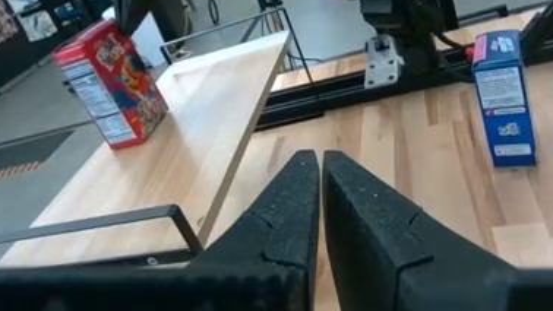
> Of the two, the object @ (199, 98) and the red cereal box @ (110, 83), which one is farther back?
the object @ (199, 98)
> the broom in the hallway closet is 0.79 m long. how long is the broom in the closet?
0.79 m
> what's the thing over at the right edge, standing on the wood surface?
it's a small blue box with printed labels on it.
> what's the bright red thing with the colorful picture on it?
it looks like a cereal box.
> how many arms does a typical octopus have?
an octopus typically has eight arms.
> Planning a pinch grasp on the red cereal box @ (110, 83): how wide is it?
3.1 inches
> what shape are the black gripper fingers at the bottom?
they're long and angular, narrowing toward their tips.
